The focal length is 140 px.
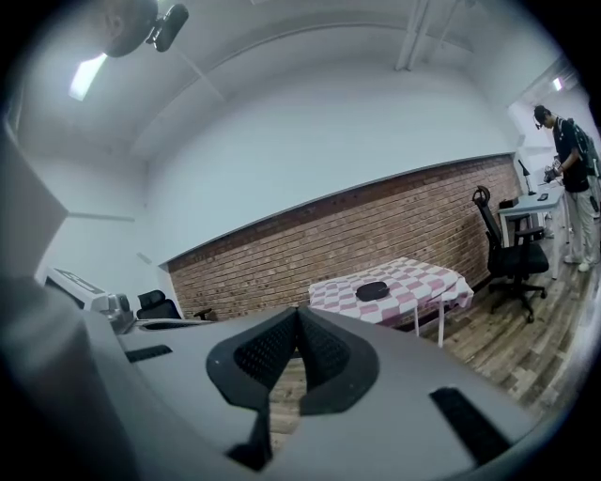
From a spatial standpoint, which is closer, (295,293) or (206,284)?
(295,293)

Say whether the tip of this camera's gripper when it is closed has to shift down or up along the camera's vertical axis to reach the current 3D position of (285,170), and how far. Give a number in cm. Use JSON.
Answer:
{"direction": "up", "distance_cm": 60.8}

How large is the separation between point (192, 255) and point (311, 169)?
5.310ft

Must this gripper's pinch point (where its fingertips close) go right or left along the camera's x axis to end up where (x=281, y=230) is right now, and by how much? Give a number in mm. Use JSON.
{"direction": "left", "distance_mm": 167}

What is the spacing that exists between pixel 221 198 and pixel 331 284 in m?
1.23

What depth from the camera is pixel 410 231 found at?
105.2cm

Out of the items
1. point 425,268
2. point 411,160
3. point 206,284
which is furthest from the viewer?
point 206,284

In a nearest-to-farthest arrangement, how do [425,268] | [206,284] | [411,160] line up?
[425,268] → [411,160] → [206,284]

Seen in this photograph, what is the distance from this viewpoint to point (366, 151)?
3.243ft

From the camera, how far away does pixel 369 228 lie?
1.12 meters

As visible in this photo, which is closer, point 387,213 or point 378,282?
point 378,282

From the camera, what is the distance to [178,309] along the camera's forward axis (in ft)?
4.99

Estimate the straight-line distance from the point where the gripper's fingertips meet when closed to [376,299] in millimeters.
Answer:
682

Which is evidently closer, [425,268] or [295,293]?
[425,268]

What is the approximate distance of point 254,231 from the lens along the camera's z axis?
1295 mm

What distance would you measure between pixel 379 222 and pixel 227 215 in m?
1.33

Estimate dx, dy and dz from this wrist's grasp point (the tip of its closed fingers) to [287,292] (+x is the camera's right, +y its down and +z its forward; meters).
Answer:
(-0.111, 0.445, 1.132)

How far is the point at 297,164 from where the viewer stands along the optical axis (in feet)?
3.55

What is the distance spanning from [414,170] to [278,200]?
3.879ft

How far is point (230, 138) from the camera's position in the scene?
1.18 meters

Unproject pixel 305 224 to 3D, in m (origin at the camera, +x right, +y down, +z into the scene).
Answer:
(0.042, -0.112, 1.213)

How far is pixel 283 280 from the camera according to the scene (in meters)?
1.25

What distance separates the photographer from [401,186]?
106.6cm

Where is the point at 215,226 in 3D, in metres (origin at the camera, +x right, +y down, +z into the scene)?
(-0.803, -0.104, 1.216)

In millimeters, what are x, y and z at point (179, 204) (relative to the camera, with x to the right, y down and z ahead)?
(-1367, -380, 1294)

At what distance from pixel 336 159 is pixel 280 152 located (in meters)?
0.48

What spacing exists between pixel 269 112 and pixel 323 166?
84.5 cm
